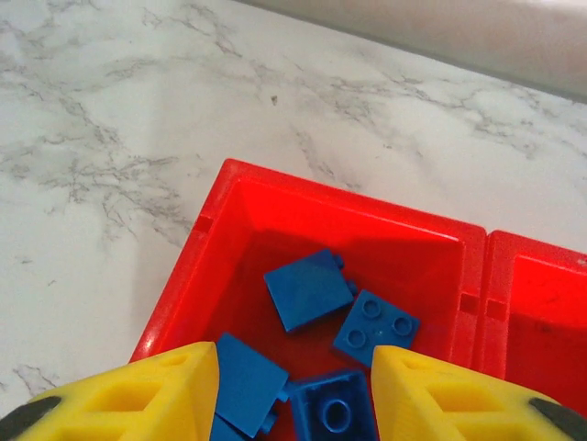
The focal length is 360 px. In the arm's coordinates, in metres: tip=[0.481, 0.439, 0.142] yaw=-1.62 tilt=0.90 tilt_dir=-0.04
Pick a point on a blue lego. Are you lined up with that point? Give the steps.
Blue lego: at (335, 412)
Going straight down, the gripper lands at: (299, 381)
Error right in the image ≈ 0.015 m
Error up in the image ≈ -0.012 m
Image right, in the arm's axes = (cos(yaw), sin(yaw)) = (cos(-1.62), sin(-1.62)) = (-0.049, -0.999)
Image up, in the arm's axes = (-sin(yaw), cos(yaw)) = (0.999, -0.049)
Move = error right × image right + error up × image up = 0.015 × (-0.049, -0.999) + (-0.012) × (0.999, -0.049) = (-0.013, -0.014) m
New position = tip + move = (0.481, 0.439) + (-0.013, -0.014) = (0.468, 0.425) m
Distance to move = √((-0.013)² + (-0.014)²) = 0.019 m
Lined up (within 0.02 m)? 0.019 < 0.02, so yes
